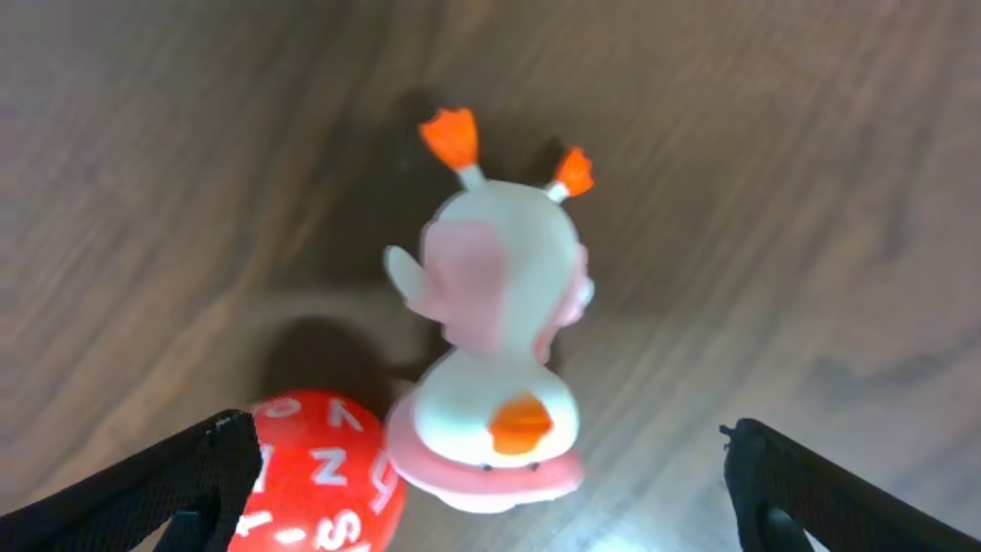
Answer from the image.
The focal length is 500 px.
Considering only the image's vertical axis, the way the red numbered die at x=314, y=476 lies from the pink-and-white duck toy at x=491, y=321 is down.
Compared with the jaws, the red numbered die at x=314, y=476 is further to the left in the image.
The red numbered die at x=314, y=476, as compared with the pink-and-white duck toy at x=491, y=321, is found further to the left in the image.
